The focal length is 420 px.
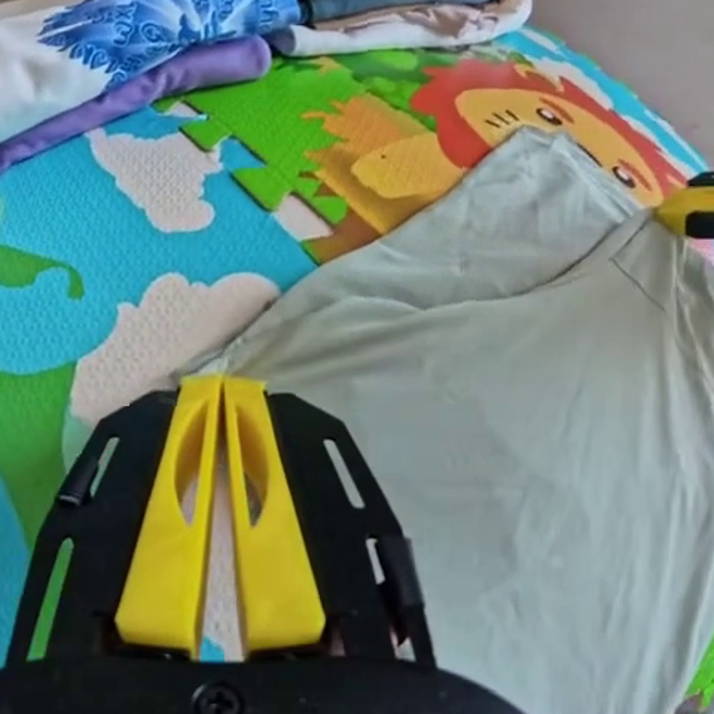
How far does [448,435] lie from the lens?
0.225 m

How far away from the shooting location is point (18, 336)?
20.2cm

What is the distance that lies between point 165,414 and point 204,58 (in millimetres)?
380

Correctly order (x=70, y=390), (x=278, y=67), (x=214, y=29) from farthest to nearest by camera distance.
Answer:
(x=278, y=67) > (x=214, y=29) > (x=70, y=390)

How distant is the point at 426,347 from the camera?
0.781 ft

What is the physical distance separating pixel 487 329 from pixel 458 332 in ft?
0.073

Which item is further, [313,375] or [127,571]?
[313,375]

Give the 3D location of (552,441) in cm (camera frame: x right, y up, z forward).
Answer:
(11.9, -4.7, 24.1)

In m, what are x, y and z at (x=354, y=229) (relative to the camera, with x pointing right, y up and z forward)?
(0.001, 0.092, 0.302)

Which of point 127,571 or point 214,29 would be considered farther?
point 214,29

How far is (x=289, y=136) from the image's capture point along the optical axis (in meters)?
0.342

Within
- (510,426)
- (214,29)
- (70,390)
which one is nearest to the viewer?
(70,390)

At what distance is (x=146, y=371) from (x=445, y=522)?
18.3 cm

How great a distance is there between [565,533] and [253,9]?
0.453 metres

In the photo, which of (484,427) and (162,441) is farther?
(484,427)

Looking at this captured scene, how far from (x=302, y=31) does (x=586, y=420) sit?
47.4 centimetres

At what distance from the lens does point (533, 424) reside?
24.2cm

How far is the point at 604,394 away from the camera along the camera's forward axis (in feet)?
0.883

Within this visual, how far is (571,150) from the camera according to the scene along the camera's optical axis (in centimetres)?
43.0

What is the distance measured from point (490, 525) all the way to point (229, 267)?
220 millimetres

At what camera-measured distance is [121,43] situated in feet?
0.777

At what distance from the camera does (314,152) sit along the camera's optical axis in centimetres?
33.7

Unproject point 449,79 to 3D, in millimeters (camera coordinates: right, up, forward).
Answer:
(139, 344, 474)
